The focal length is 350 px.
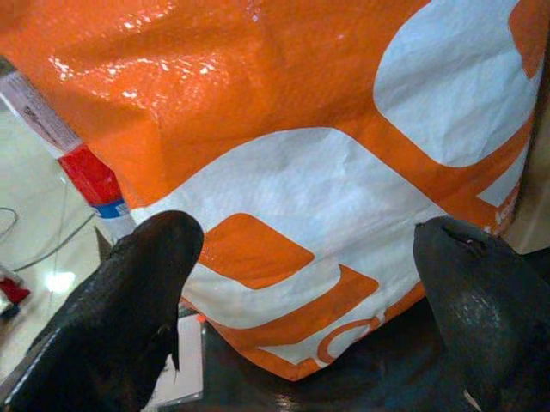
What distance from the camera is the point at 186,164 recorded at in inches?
6.61

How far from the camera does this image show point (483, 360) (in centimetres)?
6.8

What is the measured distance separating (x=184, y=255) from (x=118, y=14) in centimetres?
10.7

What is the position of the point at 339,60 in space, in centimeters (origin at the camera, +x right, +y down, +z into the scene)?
(2.7, -6.3, 15.1)

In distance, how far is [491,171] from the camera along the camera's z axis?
22.7cm

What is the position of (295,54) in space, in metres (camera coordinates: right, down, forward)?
(0.007, -0.063, 0.146)

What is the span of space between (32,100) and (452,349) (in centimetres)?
21.8

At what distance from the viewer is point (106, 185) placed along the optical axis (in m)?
0.263

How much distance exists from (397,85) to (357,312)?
164 mm

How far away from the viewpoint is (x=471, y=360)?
0.071 meters

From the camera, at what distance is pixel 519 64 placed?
183 mm

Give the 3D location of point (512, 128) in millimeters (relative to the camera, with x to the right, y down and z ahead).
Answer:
(144, -47, 212)

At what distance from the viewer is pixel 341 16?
14.2 cm

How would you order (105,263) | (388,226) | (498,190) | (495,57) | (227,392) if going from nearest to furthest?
(105,263) < (495,57) < (388,226) < (498,190) < (227,392)

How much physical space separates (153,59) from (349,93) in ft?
0.284

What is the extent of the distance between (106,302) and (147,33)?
12.0 cm

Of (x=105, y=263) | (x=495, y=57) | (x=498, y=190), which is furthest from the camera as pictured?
(x=498, y=190)

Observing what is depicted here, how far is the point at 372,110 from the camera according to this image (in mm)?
169

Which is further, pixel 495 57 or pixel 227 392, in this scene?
pixel 227 392

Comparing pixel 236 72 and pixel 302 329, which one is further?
pixel 302 329

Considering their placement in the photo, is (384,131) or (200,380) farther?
(200,380)

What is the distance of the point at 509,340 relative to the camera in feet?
0.201

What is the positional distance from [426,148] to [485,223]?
0.118 m
